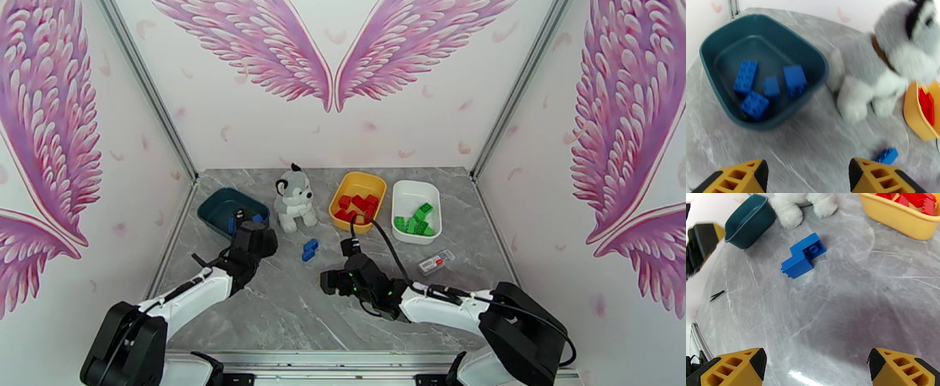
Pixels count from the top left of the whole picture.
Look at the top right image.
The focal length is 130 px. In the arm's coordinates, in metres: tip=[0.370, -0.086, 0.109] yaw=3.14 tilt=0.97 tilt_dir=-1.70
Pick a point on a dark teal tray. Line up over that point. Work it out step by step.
Dark teal tray: at (813, 60)
Going straight down, the gripper lands at: (797, 163)
Gap right in the image: about 0.016 m
Gap up in the image: about 0.158 m
Image right, in the arm's axes = (cos(yaw), sin(yaw)) = (cos(3.14), sin(3.14)) = (-1.000, 0.002)
Image up, in the arm's axes = (-sin(yaw), cos(yaw)) = (-0.002, -1.000)
Move = gap right * image right + gap up * image up = 0.016 * (-1.000, 0.002) + 0.158 * (-0.002, -1.000) = (-0.016, -0.158) m
New position = tip + move = (0.370, -0.086) + (-0.016, -0.158) = (0.354, -0.244) m
Distance to move = sqrt((-0.016)^2 + (-0.158)^2) = 0.159 m
Already lined up (within 0.02 m)? 0.159 >= 0.02, so no
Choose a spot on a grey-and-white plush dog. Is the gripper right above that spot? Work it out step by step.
Grey-and-white plush dog: at (883, 63)
Going straight down, the gripper lands at: (797, 163)
Gap right in the image: about 0.090 m
Gap up in the image: about 0.108 m
Image right, in the arm's axes = (cos(yaw), sin(yaw)) = (cos(3.14), sin(3.14)) = (-1.000, 0.002)
Image up, in the arm's axes = (-sin(yaw), cos(yaw)) = (-0.002, -1.000)
Move = gap right * image right + gap up * image up = 0.090 * (-1.000, 0.002) + 0.108 * (-0.002, -1.000) = (-0.090, -0.108) m
New position = tip + move = (0.370, -0.086) + (-0.090, -0.108) = (0.280, -0.194) m
Distance to move = sqrt((-0.090)^2 + (-0.108)^2) = 0.141 m
Lined up (within 0.02 m)? 0.141 >= 0.02, so no
